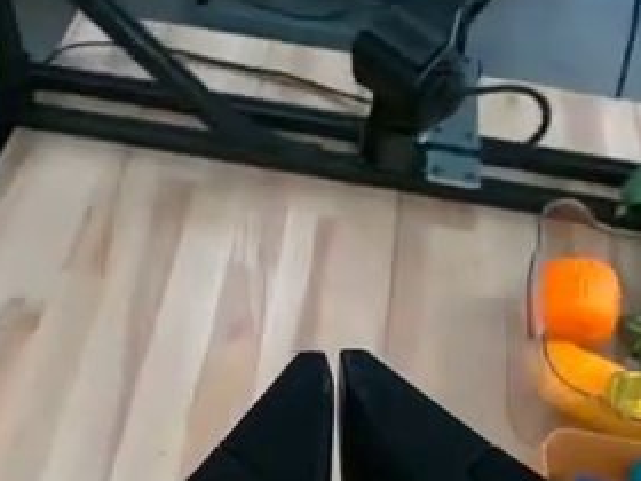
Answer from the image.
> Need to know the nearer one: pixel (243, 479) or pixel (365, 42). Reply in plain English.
Looks like pixel (243, 479).
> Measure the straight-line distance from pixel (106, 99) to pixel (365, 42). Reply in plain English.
approx 269 millimeters
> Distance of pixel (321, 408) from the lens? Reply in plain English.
Roughly 83 millimeters.
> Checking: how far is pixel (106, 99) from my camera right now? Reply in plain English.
I'd estimate 727 millimeters.
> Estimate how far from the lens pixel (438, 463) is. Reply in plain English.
It's 71 millimeters away.
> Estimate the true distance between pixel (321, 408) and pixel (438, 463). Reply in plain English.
Close to 17 millimeters.
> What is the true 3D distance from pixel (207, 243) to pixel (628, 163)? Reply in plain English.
About 419 millimeters.
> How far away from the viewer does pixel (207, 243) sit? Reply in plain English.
Roughly 647 millimeters.
